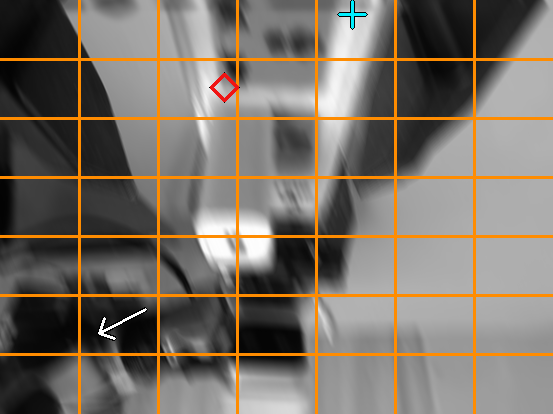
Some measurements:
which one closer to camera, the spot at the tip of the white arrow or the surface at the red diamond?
surface at the red diamond
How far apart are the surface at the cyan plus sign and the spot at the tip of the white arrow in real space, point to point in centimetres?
29.9
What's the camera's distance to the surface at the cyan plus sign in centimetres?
9.6
